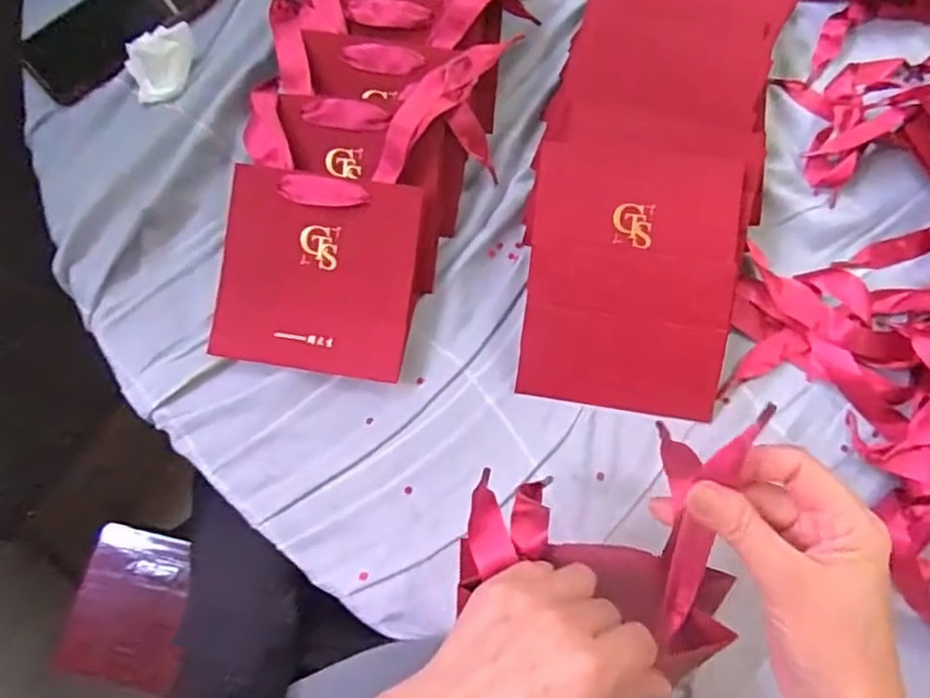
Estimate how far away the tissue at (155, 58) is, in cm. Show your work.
Endpoints: (159, 26), (159, 104)
Real size ≈ 6.4 cm
Apparent size = 104 − 26 = 78 px
Focal length ≈ 620 px
Depth = focal length × real size / apparent size = 620 × 6.4 / 78 = 50.9 cm
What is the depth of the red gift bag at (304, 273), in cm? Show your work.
Endpoints: (223, 251), (422, 281)
Real size ≈ 14.4 cm
Apparent size = √((422 − 223)² + (281 − 251)²) = 201 px
Depth = focal length × real size / apparent size = 620 × 14.4 / 201 = 44.4 cm
